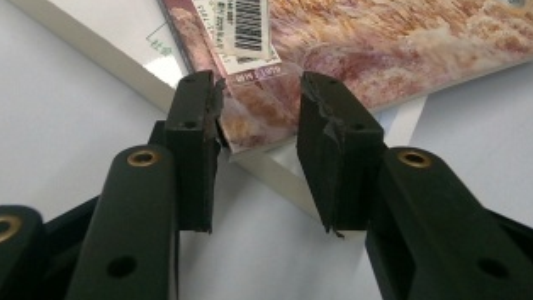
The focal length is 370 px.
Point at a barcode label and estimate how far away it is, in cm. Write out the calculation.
Position in the image: (243, 39)
Edges: (216, 15), (267, 15)
Apparent size = 267 - 216 = 51 px
Actual size ≈ 1.9 cm
Depth = focal length * actual size / apparent size = 370 * 1.9 / 51 = 13.8 cm
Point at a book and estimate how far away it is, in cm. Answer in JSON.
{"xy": [408, 11], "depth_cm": 15.7}
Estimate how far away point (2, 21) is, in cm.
13.8
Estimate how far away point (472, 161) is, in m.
0.150
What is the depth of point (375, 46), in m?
0.142
